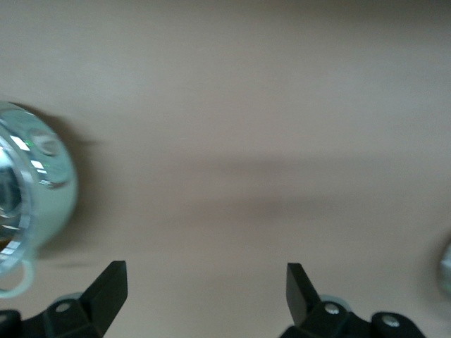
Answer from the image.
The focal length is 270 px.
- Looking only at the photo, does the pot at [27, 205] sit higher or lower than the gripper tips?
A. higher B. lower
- A.
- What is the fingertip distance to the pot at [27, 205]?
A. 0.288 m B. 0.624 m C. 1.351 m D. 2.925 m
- A.
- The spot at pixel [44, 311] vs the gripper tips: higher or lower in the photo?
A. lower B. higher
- A.
